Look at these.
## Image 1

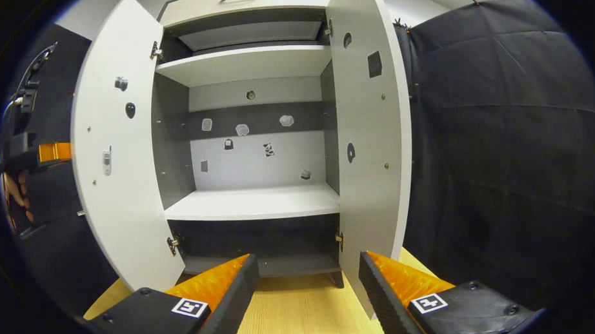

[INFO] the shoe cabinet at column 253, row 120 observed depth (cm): 66.7
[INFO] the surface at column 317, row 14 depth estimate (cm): 44.5
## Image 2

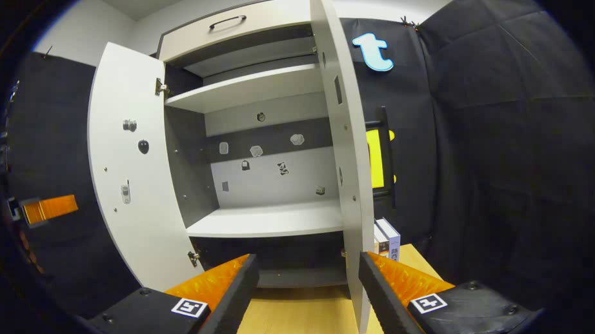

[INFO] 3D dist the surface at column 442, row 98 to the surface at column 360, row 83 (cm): 42.8
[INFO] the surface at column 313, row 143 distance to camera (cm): 70.5
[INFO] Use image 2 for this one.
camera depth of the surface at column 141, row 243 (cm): 33.9
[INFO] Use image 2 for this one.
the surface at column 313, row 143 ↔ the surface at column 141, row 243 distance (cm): 62.6
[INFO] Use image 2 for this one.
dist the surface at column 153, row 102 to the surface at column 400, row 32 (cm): 124.0
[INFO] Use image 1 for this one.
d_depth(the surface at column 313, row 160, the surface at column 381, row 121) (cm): 46.2
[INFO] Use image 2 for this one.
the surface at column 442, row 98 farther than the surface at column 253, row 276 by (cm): 65.0
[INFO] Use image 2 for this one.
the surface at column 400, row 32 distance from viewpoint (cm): 82.0
